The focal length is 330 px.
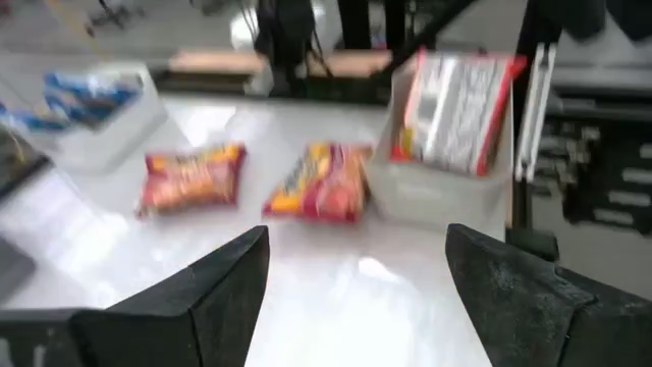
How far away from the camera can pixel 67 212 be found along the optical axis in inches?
18.70

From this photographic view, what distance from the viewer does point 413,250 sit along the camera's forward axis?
345 millimetres

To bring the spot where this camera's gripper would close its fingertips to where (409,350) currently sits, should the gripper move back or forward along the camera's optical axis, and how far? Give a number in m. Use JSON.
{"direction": "forward", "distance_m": 0.167}

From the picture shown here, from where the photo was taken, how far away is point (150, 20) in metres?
3.701

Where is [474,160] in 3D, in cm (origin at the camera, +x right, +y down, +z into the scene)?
(16.3, -2.9, 36.6)

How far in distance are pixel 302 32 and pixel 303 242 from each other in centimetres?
32.5

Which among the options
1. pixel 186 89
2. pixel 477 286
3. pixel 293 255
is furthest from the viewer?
pixel 186 89

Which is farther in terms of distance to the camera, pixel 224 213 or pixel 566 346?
pixel 224 213

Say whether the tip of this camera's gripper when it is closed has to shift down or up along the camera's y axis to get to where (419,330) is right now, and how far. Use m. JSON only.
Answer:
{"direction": "down", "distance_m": 0.107}

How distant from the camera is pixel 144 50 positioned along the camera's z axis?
308.7 cm

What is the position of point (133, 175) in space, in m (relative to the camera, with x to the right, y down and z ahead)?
(-0.302, -0.016, 0.509)

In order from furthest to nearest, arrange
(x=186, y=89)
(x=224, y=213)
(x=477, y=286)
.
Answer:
(x=186, y=89), (x=224, y=213), (x=477, y=286)

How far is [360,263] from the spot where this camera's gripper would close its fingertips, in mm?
243

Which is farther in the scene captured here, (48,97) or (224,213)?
(48,97)

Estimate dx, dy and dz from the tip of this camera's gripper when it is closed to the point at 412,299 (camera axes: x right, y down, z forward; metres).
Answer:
(0.068, 0.086, 0.198)

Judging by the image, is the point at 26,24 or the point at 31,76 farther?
the point at 26,24

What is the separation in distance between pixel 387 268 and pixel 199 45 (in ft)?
10.502

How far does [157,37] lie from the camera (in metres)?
3.301

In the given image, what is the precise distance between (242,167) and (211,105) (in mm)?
207

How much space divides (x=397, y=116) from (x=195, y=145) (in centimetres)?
32.8

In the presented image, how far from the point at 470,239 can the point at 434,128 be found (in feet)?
1.045

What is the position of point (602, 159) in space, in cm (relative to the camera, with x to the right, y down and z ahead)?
(36.7, -3.6, 43.6)

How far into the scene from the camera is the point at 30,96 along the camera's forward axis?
2735 mm

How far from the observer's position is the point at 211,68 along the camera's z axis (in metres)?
0.689

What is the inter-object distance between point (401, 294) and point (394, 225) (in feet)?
0.267

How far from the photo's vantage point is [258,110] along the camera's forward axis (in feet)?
1.901

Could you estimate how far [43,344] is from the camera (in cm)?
3.6
